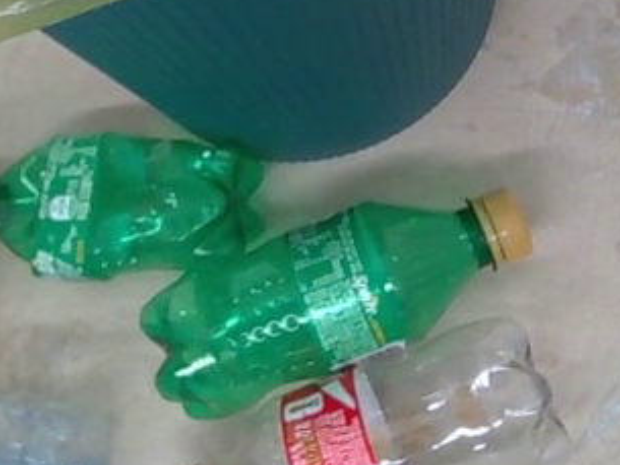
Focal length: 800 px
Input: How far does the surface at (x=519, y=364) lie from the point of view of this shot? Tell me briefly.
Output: Roughly 12.1 inches from the viewpoint.
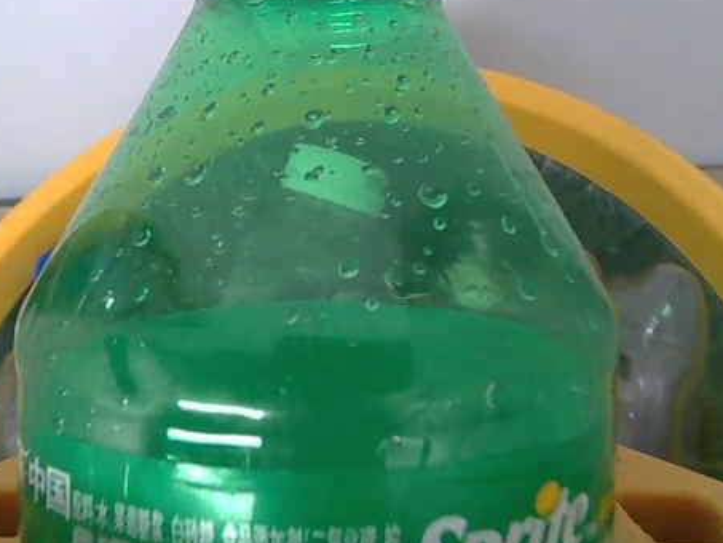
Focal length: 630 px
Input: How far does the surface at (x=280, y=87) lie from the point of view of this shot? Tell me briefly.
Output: Roughly 2.5 inches from the viewpoint.
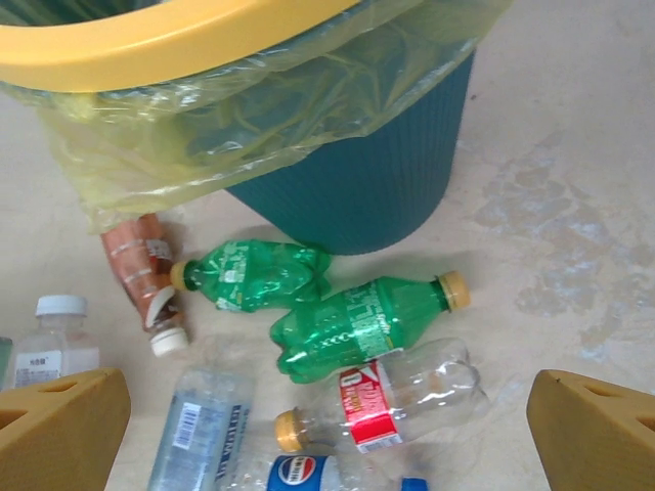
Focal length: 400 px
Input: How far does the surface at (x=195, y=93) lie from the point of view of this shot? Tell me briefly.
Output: Roughly 4.5 inches from the viewpoint.
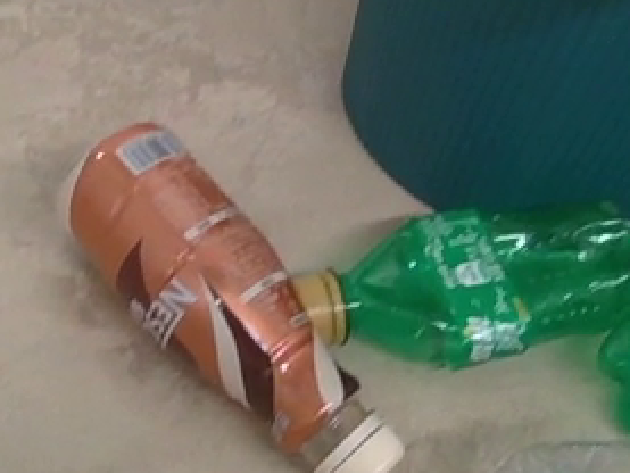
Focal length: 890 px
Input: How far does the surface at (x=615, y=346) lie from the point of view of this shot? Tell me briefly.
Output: Roughly 14.8 inches from the viewpoint.
